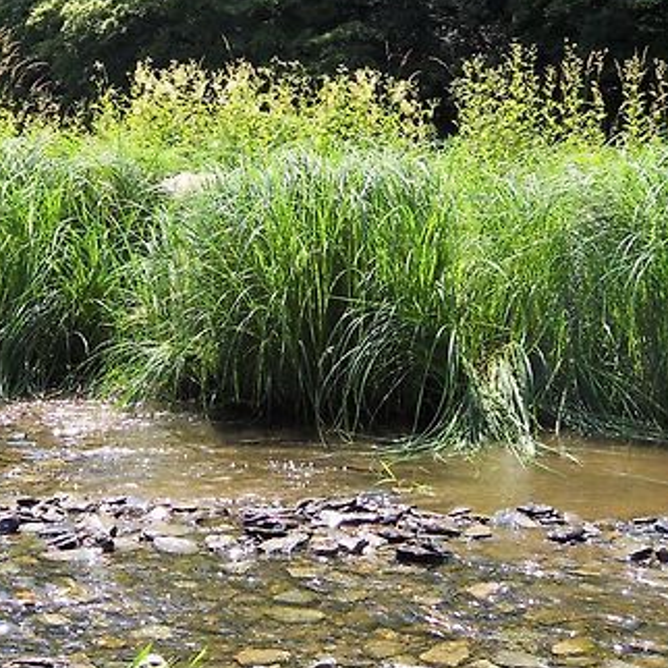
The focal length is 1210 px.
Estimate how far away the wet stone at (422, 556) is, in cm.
331.6
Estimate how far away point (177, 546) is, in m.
3.469
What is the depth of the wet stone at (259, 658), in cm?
270.7
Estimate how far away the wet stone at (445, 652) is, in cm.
270.7
